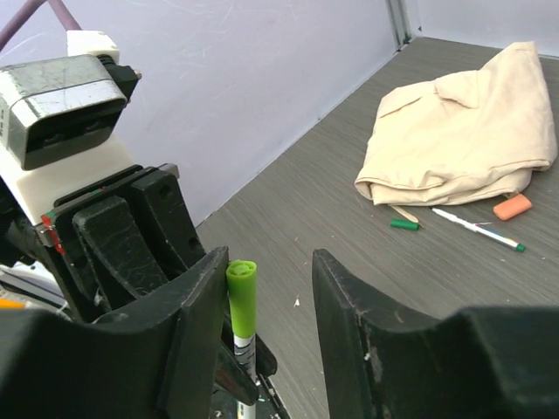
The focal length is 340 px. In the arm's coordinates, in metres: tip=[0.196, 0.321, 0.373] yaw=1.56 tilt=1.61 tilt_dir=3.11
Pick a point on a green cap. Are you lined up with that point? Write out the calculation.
Green cap: at (241, 271)
Where the gripper would land if lowered straight down: (413, 417)
Error right in the picture ≈ -0.007 m
Error up in the picture ≈ -0.012 m, after correcting for the viewing angle (in raw pixels, the point is above the landing spot)
Picture right, in the arm's axes = (cos(yaw), sin(yaw)) = (cos(1.56), sin(1.56)) = (0.011, 1.000)
Picture up, in the arm's axes = (-sin(yaw), cos(yaw)) = (-1.000, 0.011)
Move = error right × picture right + error up × picture up = -0.007 × (0.011, 1.000) + (-0.012) × (-1.000, 0.011) = (0.012, -0.007) m
Goal = tip + move = (0.196, 0.321) + (0.012, -0.007) = (0.208, 0.314) m
Distance to move = √(0.012² + (-0.007)²) = 0.014 m
Lined up (within 0.02 m)? 0.014 < 0.02, so yes
